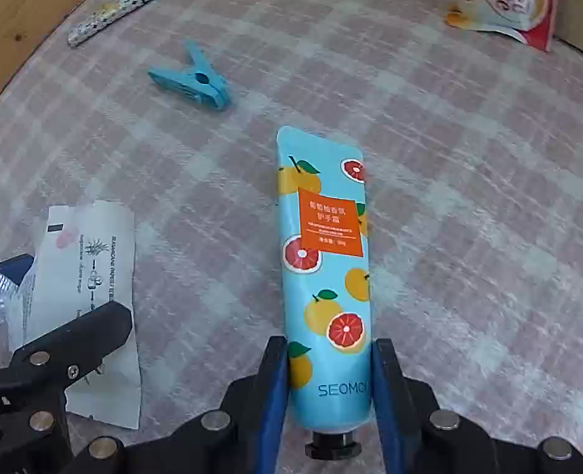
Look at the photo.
What depth would a depth sensor at the camera report for point (x=446, y=211)?
Its depth is about 14.6 cm.

Which is farther away in this picture, point (x=143, y=362) or point (x=232, y=117)?
Point (x=232, y=117) is further.

how far away is point (x=492, y=321) from the camera in this shot
Point (x=492, y=321) sits about 12.8 cm away.

Which is nearer to the camera, would you say: point (x=515, y=343) or point (x=191, y=87)?
Looks like point (x=515, y=343).

Work out how far point (x=96, y=83) is from the camera's viewpoint.
The depth is 22.5 cm.

If I drew a straight line from point (x=492, y=321) to point (x=446, y=211), how long would it be?
They're about 4.8 cm apart.

